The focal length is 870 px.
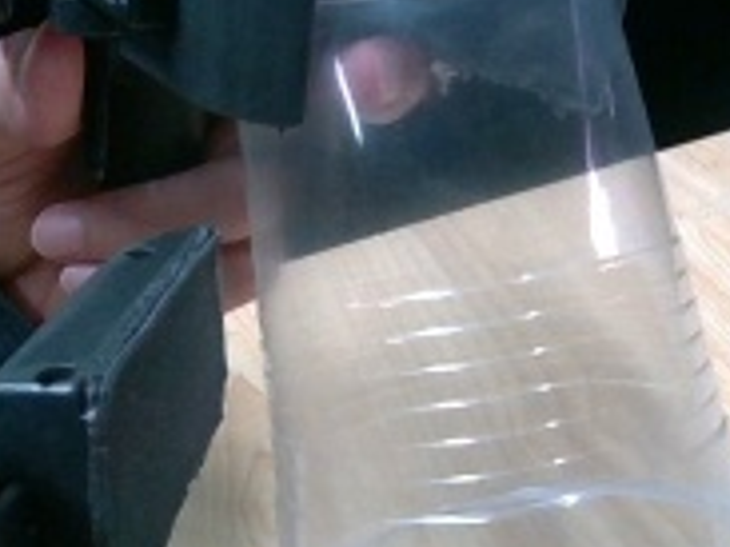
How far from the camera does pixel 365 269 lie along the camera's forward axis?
0.363 ft

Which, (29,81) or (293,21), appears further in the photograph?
(29,81)

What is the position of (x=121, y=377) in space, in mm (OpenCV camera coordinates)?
(-20, 8, 72)

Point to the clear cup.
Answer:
[508,369]

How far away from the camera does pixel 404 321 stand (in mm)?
110

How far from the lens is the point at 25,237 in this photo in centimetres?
21.6

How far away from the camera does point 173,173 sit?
20.2 centimetres

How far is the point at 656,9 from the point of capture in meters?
1.05

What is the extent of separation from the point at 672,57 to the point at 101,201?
3.388 feet

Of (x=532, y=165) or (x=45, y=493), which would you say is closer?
(x=45, y=493)

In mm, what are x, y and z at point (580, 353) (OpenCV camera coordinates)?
(28, 10, 109)

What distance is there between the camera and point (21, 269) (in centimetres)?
22.4

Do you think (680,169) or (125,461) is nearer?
(125,461)

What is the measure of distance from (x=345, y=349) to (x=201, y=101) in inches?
1.40

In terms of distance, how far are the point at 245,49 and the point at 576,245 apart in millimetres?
47

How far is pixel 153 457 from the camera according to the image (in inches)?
3.15

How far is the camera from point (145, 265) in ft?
0.30

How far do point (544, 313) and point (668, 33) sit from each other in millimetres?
1073
